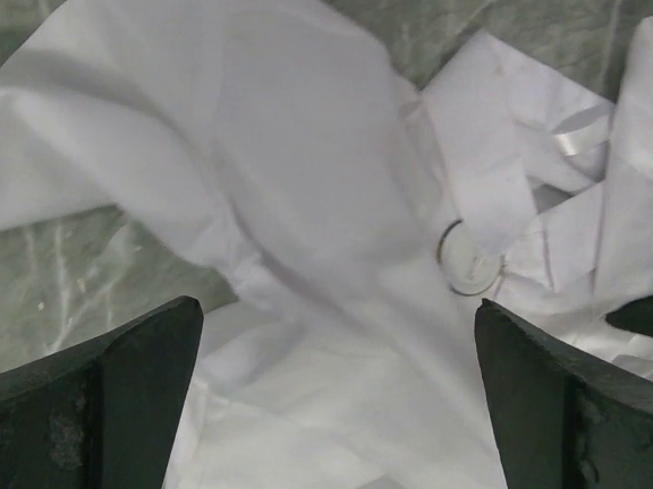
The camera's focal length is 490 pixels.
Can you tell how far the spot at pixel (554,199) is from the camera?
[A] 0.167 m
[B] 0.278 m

B

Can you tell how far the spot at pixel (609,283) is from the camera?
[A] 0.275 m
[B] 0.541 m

A

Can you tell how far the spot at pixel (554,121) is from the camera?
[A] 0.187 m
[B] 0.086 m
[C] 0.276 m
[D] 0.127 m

C

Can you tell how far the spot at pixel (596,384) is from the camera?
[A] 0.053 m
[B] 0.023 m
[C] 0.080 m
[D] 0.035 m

C

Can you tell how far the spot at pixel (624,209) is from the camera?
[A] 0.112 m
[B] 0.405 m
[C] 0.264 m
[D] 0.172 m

C

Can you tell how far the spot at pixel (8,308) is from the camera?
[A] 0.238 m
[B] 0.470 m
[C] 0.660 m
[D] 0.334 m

A

